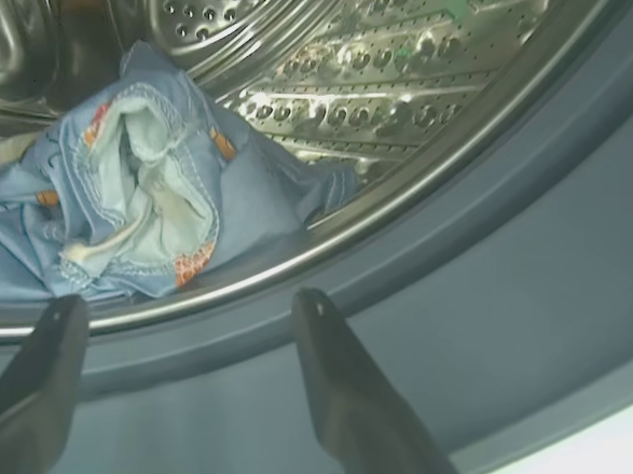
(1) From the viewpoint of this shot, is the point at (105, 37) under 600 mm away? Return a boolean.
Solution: True
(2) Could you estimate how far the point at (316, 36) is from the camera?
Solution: 368 mm.
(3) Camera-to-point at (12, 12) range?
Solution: 316 mm.
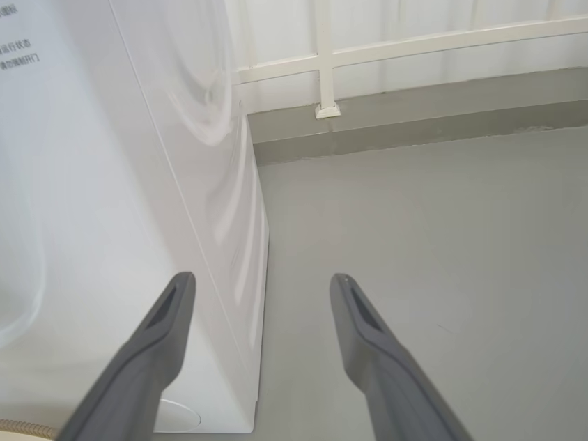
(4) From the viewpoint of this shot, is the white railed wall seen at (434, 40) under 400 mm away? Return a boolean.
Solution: False
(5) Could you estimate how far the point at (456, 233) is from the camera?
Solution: 656 mm.
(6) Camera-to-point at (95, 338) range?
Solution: 273 mm.
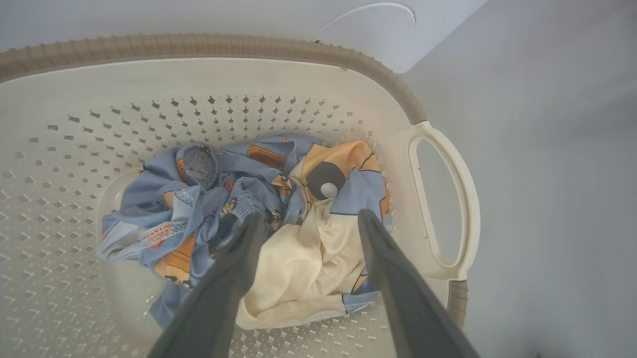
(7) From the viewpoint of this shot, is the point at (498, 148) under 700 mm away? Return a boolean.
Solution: True
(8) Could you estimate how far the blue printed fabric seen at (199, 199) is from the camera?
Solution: 193 mm.
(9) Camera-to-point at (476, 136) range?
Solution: 377 mm.
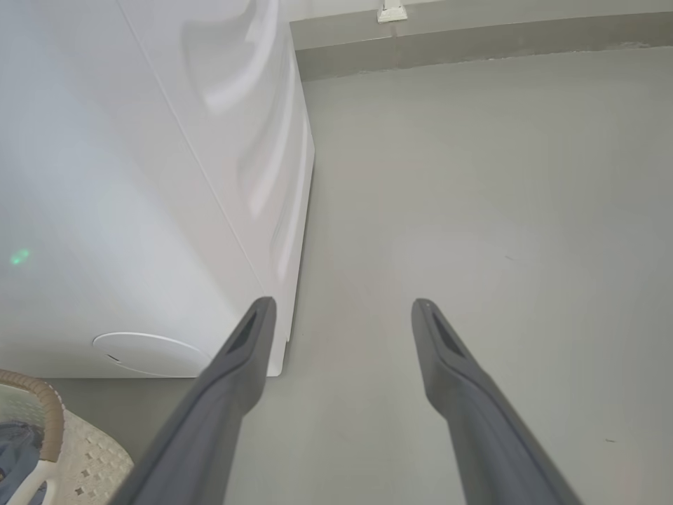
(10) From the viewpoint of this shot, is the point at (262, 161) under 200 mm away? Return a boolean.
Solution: False
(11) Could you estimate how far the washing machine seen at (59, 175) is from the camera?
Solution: 152 mm.
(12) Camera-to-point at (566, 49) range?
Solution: 716 mm.
